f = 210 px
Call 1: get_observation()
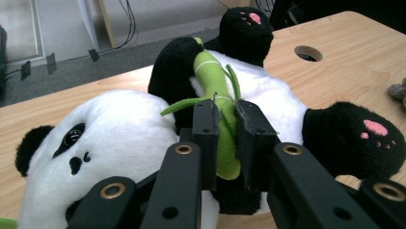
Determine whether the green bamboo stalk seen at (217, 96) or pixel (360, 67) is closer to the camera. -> The green bamboo stalk seen at (217, 96)
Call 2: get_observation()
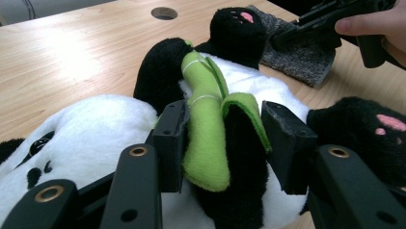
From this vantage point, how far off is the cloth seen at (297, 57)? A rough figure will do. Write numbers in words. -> Thirty-one centimetres
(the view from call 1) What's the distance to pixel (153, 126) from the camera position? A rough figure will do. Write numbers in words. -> Ten centimetres
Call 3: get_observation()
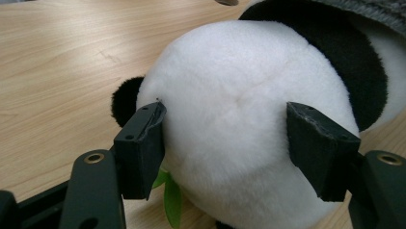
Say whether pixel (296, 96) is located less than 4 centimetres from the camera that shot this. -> No
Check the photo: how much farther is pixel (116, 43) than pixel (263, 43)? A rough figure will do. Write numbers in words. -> Fifteen centimetres
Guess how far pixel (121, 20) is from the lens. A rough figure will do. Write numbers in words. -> Twenty-eight centimetres
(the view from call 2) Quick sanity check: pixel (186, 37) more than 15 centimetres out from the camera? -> Yes
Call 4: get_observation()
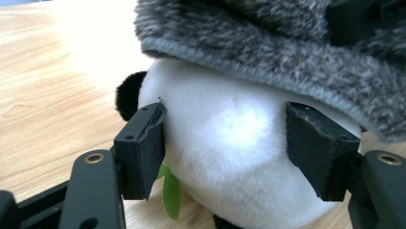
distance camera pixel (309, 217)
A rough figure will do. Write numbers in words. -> Nine centimetres
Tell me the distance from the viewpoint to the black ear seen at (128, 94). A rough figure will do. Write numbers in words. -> Fourteen centimetres
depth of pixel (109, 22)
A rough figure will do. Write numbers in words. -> Twenty-eight centimetres
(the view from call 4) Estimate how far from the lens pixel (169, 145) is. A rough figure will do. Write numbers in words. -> Nine centimetres
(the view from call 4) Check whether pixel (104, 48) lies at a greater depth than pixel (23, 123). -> Yes
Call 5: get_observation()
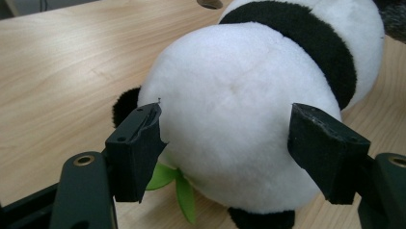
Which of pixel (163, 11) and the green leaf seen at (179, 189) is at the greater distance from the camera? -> Pixel (163, 11)
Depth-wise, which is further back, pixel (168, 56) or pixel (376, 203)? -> Pixel (168, 56)
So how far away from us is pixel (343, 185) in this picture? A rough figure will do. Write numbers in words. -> Seven centimetres
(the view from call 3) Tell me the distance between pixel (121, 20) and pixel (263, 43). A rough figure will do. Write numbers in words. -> Twenty-five centimetres
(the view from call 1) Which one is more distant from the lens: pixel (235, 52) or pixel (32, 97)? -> Pixel (32, 97)
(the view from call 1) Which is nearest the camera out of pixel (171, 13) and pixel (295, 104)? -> Pixel (295, 104)
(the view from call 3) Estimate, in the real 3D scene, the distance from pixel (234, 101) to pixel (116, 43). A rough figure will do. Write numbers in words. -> Twenty-two centimetres
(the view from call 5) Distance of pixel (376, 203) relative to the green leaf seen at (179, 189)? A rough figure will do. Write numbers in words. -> Ten centimetres
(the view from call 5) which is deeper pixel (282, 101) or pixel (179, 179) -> Pixel (179, 179)
